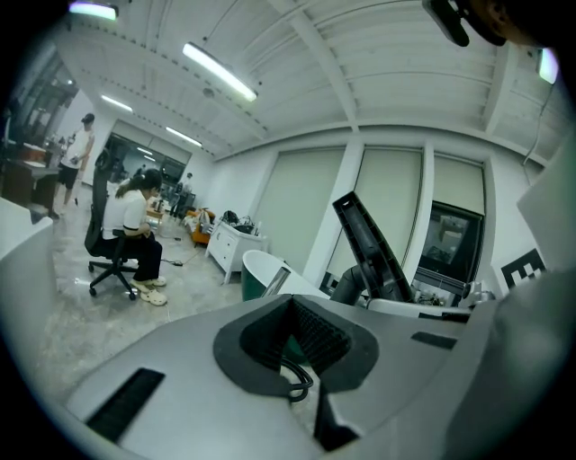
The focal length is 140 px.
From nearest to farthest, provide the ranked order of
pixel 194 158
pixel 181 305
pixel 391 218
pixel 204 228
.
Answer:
pixel 181 305, pixel 391 218, pixel 204 228, pixel 194 158

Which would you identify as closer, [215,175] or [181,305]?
[181,305]

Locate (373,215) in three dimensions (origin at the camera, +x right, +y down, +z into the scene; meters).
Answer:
(0.962, -0.150, 1.421)

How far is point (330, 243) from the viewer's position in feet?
5.00

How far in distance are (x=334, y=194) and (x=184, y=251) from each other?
2.65m

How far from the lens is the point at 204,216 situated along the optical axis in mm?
2743

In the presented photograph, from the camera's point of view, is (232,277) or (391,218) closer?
(391,218)

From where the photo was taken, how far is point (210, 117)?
94.76 inches

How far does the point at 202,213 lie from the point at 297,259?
2.40 metres

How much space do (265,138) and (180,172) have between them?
3.82m

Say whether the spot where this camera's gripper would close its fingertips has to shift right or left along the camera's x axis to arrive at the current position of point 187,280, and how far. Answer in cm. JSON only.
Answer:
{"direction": "left", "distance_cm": 129.2}

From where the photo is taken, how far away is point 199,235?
2498mm

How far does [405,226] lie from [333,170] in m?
1.26

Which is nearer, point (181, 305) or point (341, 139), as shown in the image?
point (181, 305)

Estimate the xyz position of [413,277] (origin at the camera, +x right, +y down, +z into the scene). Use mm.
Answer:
(1100, 439, 930)

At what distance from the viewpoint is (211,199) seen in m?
4.02

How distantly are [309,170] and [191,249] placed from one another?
263.7 centimetres

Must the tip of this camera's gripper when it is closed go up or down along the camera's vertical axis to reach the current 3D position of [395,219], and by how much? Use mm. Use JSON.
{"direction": "up", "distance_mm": 147}

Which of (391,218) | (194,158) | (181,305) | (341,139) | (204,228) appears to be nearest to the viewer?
(181,305)

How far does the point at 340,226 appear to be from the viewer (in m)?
1.59

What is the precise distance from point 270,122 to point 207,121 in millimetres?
1852

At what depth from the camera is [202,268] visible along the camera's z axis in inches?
73.56

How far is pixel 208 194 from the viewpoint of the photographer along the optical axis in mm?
4331

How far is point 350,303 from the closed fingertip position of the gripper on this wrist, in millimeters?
103

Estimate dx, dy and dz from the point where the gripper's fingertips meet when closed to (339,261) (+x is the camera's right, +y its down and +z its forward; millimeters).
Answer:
(580, 349, 1433)

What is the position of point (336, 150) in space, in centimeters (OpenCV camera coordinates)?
(73.4, -125.1, 195.0)

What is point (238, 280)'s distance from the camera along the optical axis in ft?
6.46
